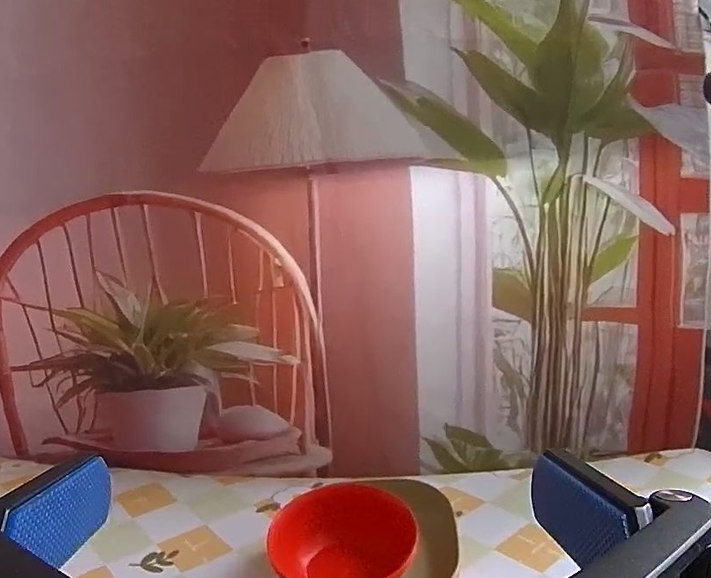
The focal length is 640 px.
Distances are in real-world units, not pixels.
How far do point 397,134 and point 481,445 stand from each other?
0.410 m

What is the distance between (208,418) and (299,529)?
31.3 centimetres

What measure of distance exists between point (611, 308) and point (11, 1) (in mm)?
793

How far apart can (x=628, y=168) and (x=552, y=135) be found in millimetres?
108

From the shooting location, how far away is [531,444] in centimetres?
82.3

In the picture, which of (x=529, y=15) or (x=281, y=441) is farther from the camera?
(x=281, y=441)

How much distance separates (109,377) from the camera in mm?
764

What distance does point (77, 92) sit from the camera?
632 millimetres

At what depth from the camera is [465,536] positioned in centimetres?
58.0

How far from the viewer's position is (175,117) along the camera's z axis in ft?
2.154

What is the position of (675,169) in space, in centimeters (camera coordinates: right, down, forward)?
(40.0, -15.0, 73.1)

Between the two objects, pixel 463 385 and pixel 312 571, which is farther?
pixel 463 385

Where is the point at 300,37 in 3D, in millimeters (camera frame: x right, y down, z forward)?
(-56, -264, 647)

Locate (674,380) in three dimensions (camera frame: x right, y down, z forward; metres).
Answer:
(0.428, 0.120, 0.791)

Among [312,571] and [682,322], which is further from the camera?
[682,322]

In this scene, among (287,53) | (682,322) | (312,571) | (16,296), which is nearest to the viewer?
(312,571)

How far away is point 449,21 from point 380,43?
0.083m

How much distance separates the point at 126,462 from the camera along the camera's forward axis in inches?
31.48

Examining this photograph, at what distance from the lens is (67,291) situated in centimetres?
70.9

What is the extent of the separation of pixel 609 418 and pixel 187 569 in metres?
0.566

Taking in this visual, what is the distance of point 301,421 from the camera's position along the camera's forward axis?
2.655ft

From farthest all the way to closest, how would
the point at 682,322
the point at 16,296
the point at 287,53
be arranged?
the point at 682,322 > the point at 16,296 > the point at 287,53

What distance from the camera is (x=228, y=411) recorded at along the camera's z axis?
0.797m
